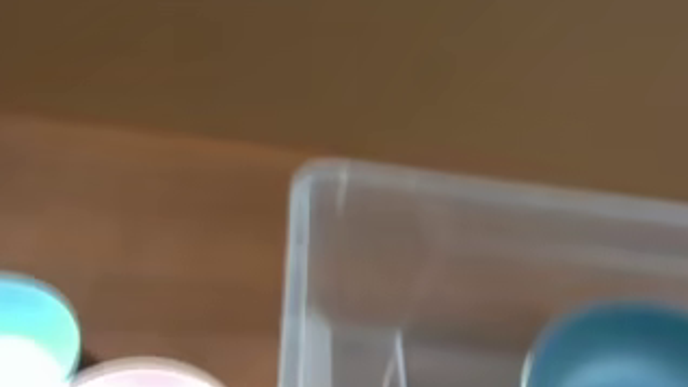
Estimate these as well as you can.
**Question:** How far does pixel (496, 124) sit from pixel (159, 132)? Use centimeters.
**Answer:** approximately 31.8 cm

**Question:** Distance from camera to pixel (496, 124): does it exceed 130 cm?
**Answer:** no

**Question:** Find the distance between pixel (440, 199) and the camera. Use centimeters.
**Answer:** approximately 43.6 cm

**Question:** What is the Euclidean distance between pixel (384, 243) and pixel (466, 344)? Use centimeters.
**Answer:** approximately 11.1 cm

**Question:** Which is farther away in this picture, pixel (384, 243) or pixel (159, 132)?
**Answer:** pixel (159, 132)

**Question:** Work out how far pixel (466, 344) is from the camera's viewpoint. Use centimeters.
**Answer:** approximately 50.7 cm

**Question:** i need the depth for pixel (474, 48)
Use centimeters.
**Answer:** approximately 61.9 cm

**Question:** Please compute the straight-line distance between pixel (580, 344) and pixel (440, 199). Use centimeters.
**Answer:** approximately 13.2 cm

